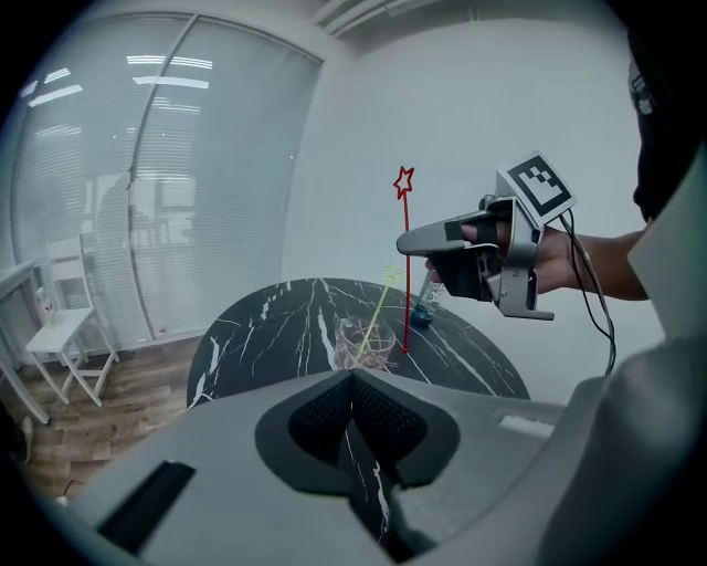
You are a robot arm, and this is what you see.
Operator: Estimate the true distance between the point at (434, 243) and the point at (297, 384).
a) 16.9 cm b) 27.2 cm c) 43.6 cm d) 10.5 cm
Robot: a
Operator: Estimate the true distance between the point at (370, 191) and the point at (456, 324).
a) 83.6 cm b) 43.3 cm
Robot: a
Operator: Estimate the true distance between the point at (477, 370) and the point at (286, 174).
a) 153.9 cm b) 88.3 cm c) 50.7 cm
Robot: a
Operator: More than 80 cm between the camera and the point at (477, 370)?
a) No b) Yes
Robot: a
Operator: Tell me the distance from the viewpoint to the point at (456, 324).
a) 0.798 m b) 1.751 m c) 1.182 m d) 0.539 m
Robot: d
